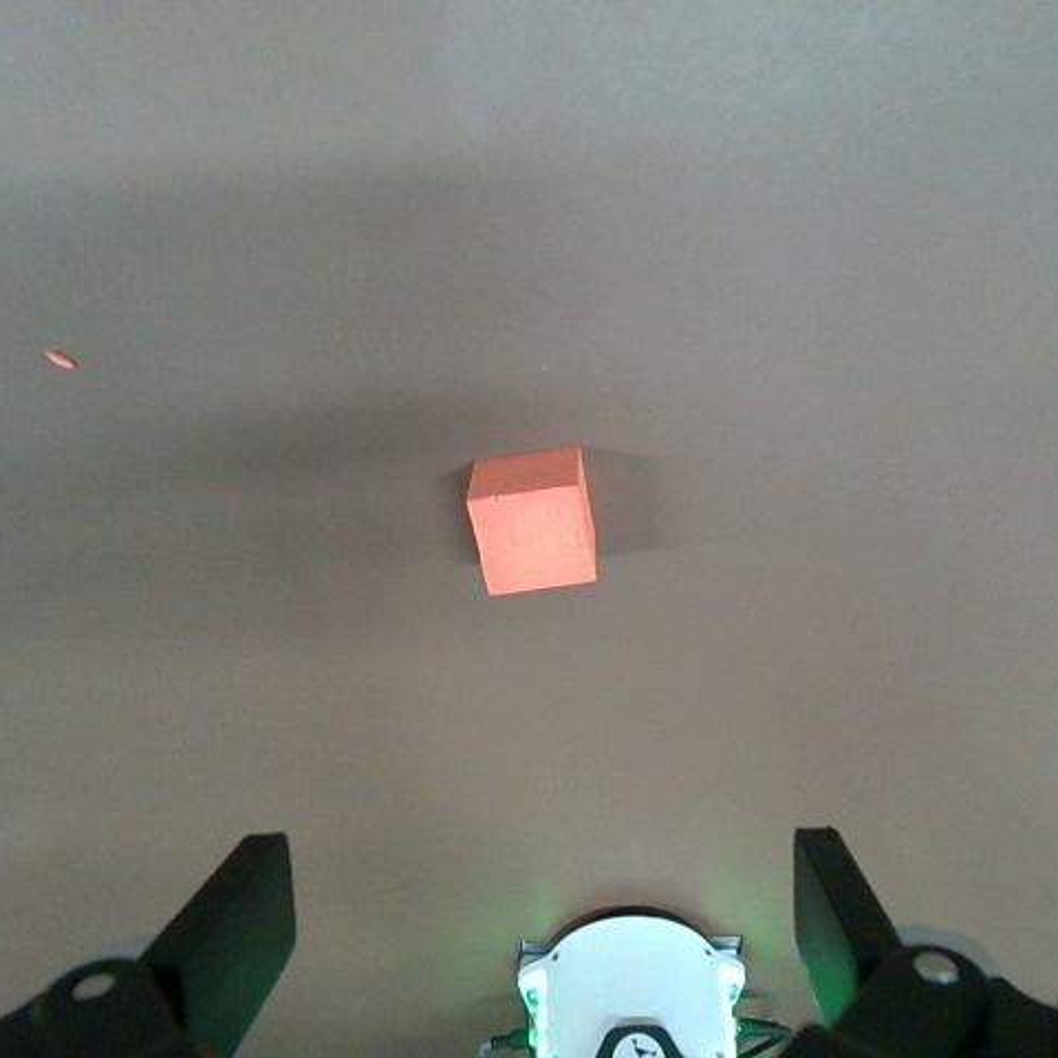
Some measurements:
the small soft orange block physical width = 63 mm
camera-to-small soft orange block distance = 455 mm
